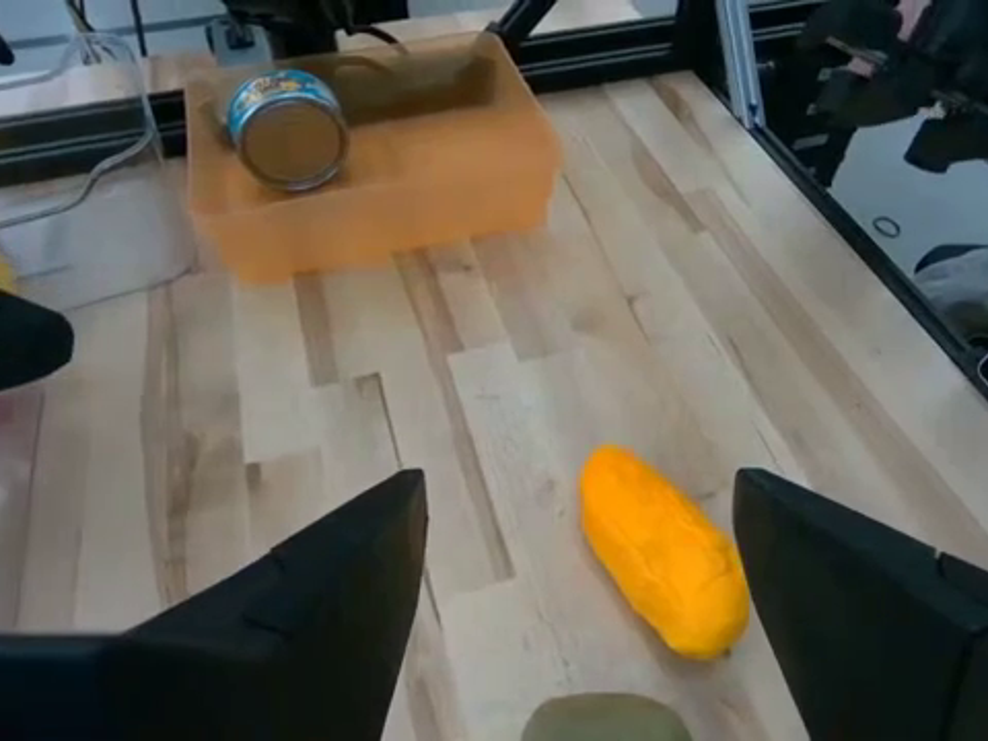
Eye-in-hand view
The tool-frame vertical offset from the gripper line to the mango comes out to one hundred twenty-seven millimetres down.
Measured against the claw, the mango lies right.
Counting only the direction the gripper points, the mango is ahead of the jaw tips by one hundred sixty-five millimetres.
